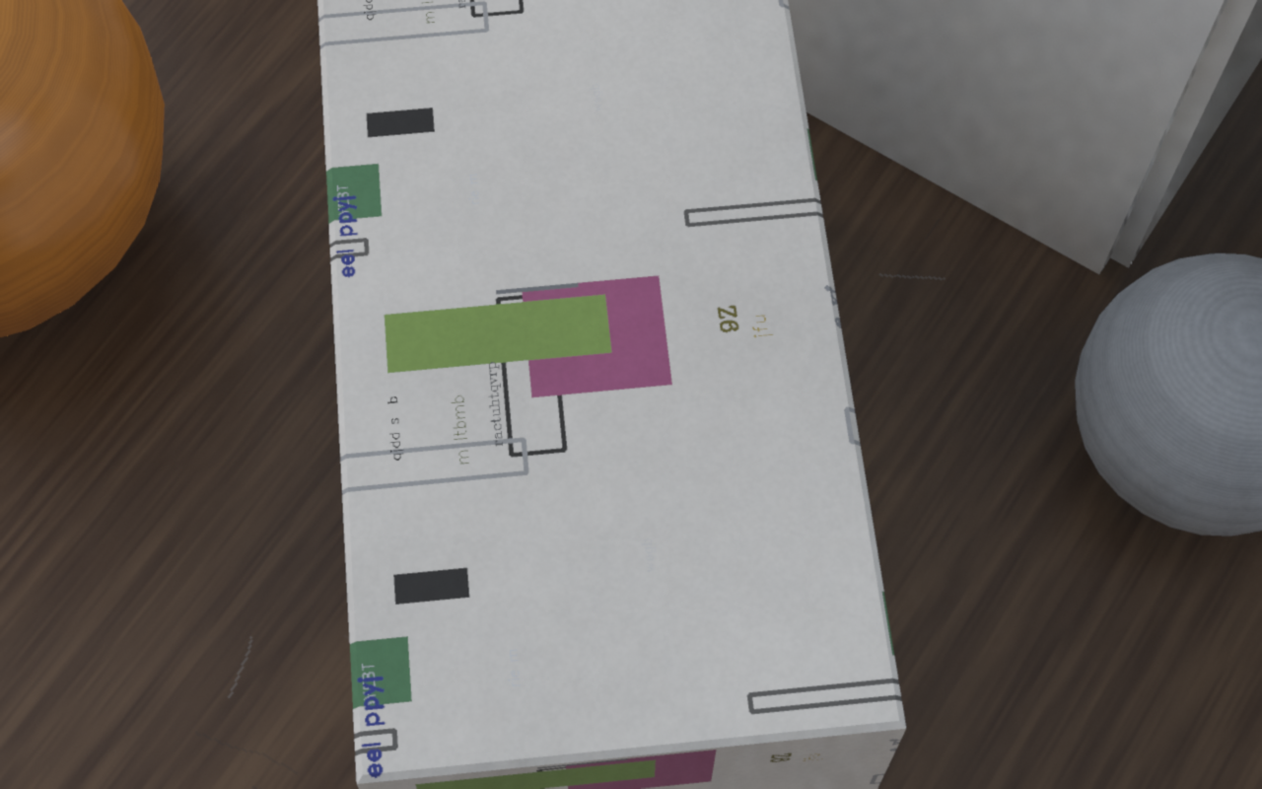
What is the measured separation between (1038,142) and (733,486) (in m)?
0.10

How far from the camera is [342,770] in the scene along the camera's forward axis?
0.31 metres

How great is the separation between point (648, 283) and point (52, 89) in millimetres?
95

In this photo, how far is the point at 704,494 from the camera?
0.830 ft

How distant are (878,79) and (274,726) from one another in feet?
0.46

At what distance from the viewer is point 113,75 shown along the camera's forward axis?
305mm

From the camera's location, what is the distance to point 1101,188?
0.33 metres

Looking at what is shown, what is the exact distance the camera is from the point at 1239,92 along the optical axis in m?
0.36

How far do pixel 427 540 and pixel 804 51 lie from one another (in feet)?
0.43

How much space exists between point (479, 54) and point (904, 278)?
97 mm

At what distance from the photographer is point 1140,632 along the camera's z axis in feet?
1.05

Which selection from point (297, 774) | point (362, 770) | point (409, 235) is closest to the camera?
point (362, 770)

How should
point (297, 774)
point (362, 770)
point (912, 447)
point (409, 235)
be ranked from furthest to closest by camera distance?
point (912, 447) → point (297, 774) → point (409, 235) → point (362, 770)

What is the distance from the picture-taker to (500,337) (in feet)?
0.86

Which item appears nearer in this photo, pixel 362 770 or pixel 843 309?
pixel 362 770

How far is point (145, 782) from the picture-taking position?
0.31 meters

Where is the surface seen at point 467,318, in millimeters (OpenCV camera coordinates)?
(-21, -10, 263)

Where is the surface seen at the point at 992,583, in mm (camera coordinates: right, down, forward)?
(57, 30, 323)

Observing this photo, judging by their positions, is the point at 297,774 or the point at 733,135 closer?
the point at 733,135

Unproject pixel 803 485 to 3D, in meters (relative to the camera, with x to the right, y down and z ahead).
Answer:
(0.021, 0.011, 0.253)

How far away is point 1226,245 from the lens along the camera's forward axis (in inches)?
13.69

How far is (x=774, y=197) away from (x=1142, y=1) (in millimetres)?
60
